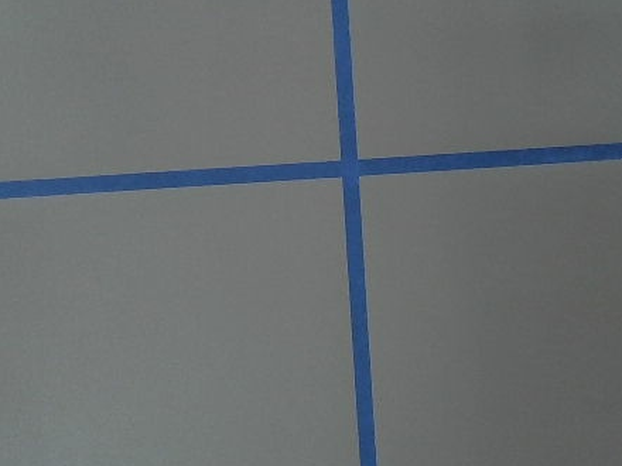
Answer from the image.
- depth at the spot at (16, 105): 0.381 metres
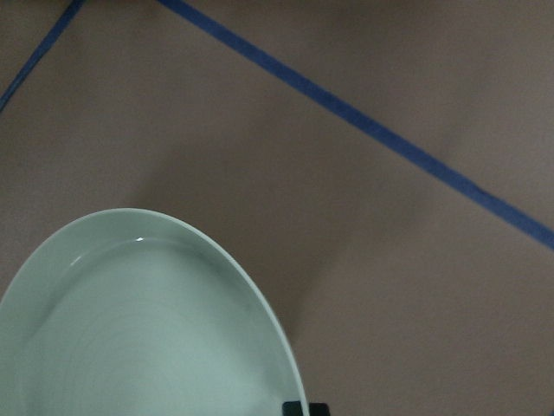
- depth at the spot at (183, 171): 0.269 metres
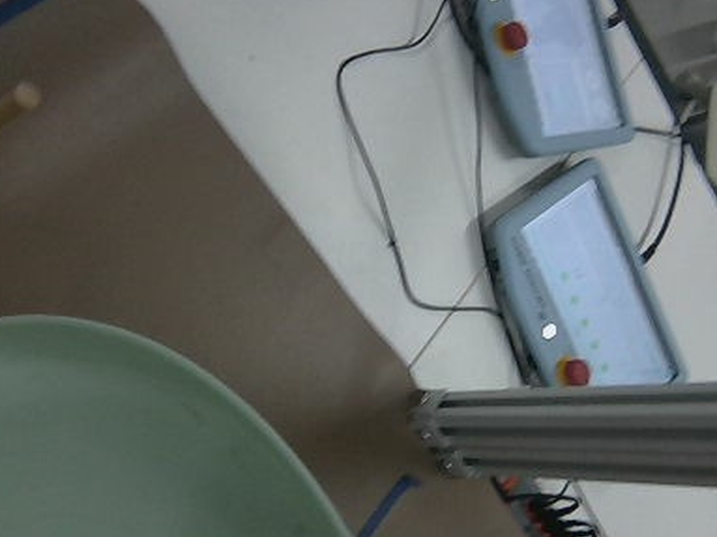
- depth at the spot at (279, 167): 0.704 metres
